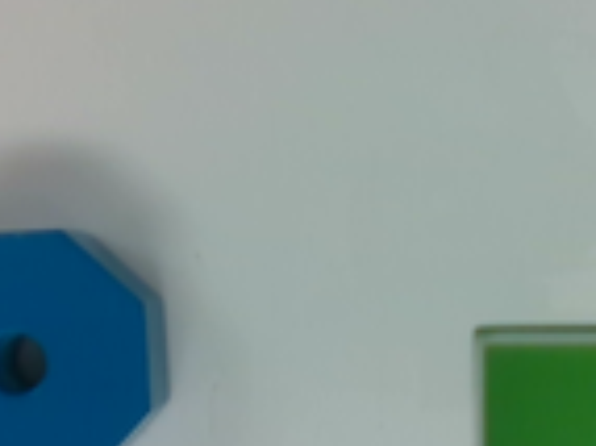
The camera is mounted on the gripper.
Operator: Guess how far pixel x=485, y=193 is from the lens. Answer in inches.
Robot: 15 in
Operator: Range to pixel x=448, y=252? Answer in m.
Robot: 0.37 m
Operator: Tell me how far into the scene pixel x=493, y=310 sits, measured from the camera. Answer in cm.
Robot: 37 cm
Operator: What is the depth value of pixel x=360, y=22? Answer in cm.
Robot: 37 cm
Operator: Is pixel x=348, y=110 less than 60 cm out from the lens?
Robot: yep
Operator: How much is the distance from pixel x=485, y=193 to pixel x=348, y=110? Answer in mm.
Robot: 47 mm
